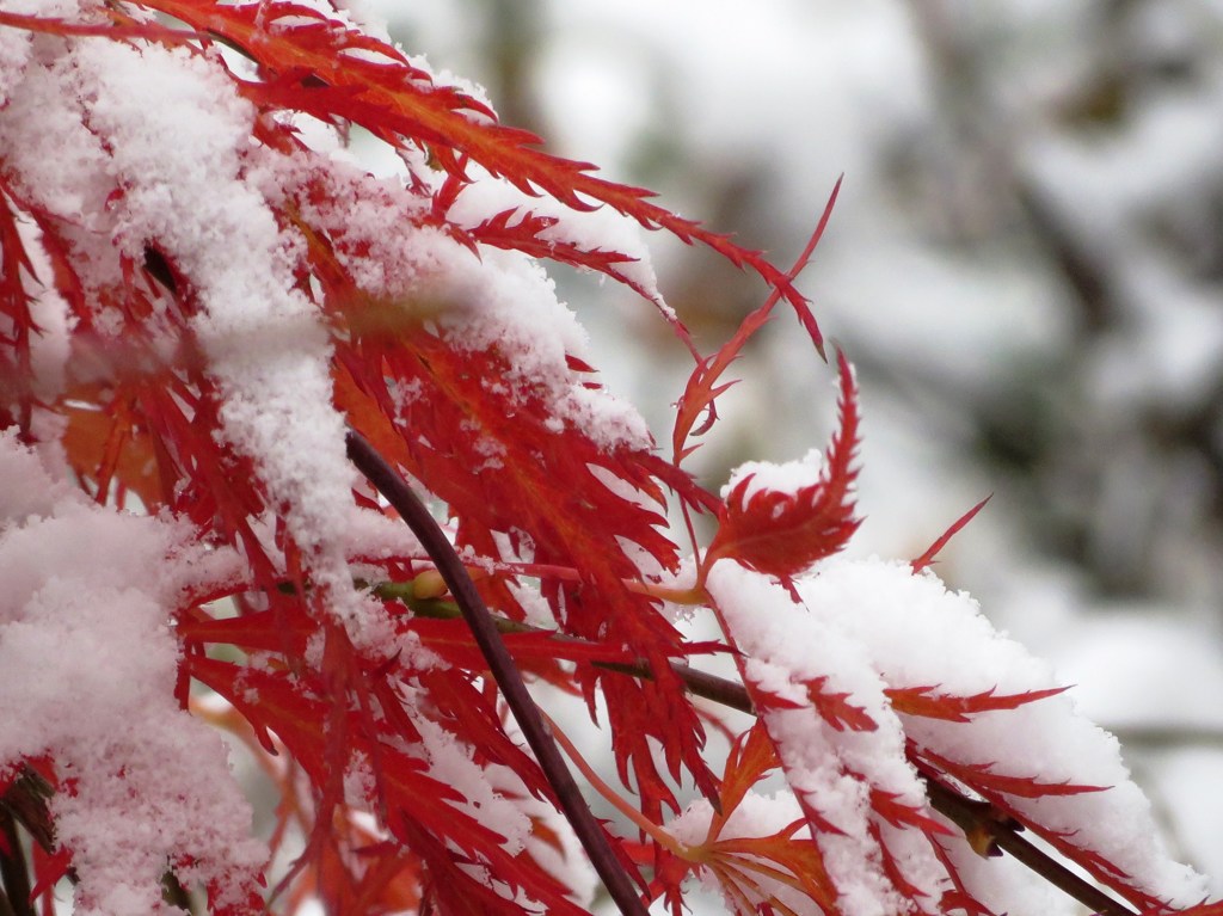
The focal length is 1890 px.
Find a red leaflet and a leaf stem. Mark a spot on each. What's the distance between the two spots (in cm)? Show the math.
Red leaflet: at (796, 512), depth ≈ 21.4 cm
Leaf stem: at (615, 795), depth ≈ 24.6 cm
Gap across the image ≈ 4.3 cm
Depth gap = 24.6 − 21.4 = 3.2 cm
Straight-line distance = √(gap across the image² + depth gap²) = √(4.3² + 3.2²) = 5.4 cm
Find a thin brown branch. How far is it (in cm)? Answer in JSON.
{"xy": [941, 798], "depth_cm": 23.9}
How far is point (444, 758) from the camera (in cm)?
24.0
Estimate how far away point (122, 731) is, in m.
0.222
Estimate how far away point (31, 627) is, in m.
0.227
